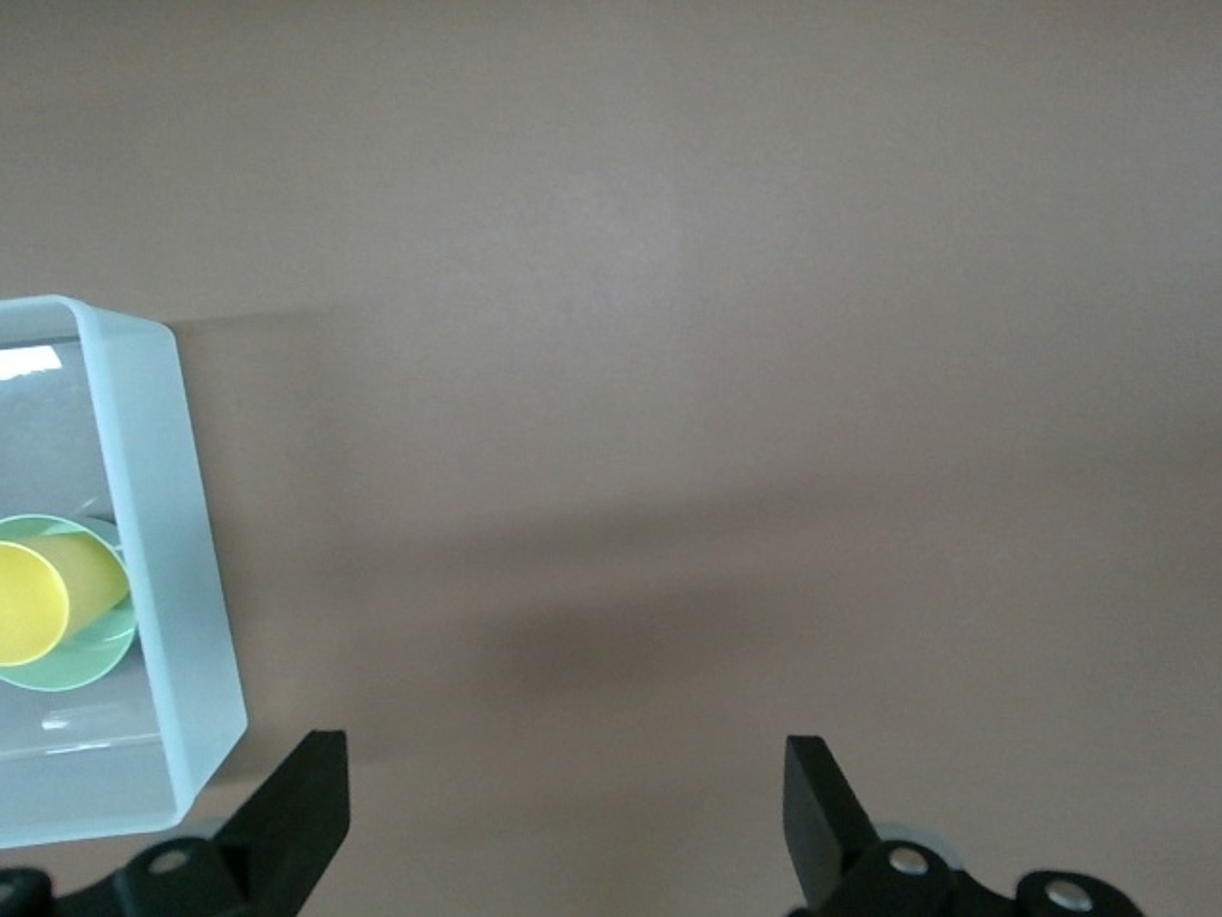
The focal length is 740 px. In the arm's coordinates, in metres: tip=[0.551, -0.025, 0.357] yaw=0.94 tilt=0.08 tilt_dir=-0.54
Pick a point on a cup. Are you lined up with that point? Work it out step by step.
Cup: at (62, 581)
Going straight down, the gripper lands at: (599, 471)
Error right in the picture ≈ -0.328 m
Error up in the picture ≈ -0.049 m
Picture right, in the arm's axes = (cos(yaw), sin(yaw)) = (cos(0.94), sin(0.94)) = (0.590, 0.808)
Picture up, in the arm's axes = (-sin(yaw), cos(yaw)) = (-0.808, 0.590)
Move = error right × picture right + error up × picture up = -0.328 × (0.590, 0.808) + (-0.049) × (-0.808, 0.590) = (-0.154, -0.294) m
Target = tip + move = (0.551, -0.025) + (-0.154, -0.294) = (0.397, -0.319) m
Distance to move = √((-0.154)² + (-0.294)²) = 0.332 m
Lined up (within 0.02 m)? 0.332 ≥ 0.02, so no
